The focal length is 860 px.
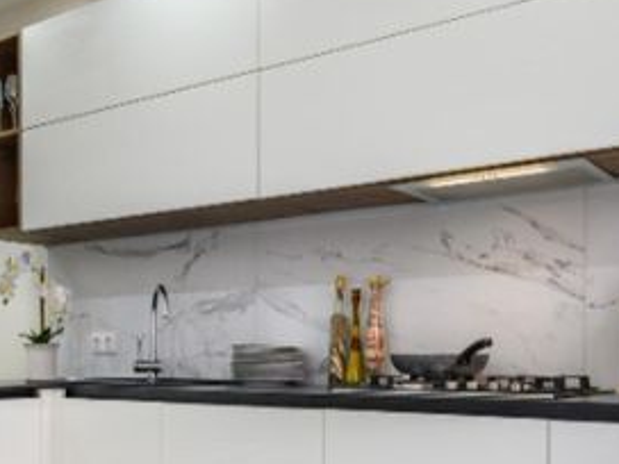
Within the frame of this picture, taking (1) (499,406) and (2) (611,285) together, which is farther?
(2) (611,285)

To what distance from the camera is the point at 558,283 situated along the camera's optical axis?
2.55 m

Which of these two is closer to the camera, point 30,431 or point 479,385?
point 479,385

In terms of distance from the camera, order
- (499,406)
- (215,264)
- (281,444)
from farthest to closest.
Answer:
(215,264)
(281,444)
(499,406)

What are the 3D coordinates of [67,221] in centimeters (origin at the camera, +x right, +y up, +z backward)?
(-93, 3, -332)

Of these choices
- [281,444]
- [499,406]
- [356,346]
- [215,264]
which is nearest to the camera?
[499,406]

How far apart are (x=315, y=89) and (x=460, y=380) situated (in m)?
0.97

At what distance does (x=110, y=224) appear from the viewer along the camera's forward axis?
10.7 ft

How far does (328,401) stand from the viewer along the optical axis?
2282 mm

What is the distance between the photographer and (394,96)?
2495mm

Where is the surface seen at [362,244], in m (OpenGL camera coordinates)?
(0.18, -0.05, -3.00)

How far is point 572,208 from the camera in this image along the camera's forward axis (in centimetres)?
255

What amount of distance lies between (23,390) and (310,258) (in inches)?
43.2

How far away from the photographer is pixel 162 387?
2.83m

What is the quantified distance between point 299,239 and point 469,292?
2.33ft

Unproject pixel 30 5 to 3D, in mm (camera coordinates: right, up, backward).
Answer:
(-1322, 1056, -4214)

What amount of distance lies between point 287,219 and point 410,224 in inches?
20.2

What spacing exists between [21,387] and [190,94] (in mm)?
1156

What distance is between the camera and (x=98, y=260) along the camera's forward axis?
3.81m

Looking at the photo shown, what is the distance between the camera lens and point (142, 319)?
3.60 m

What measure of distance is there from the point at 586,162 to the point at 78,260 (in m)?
2.41

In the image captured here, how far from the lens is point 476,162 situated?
2.33m

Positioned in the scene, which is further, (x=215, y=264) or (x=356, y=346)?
(x=215, y=264)
